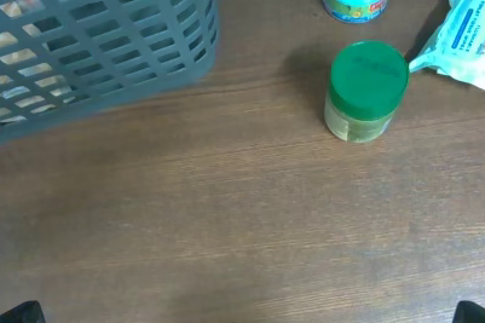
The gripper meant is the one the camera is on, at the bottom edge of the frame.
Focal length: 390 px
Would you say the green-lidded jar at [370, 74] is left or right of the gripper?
My answer: right.
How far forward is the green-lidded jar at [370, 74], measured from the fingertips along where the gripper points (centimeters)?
The green-lidded jar at [370, 74] is 27 cm ahead.
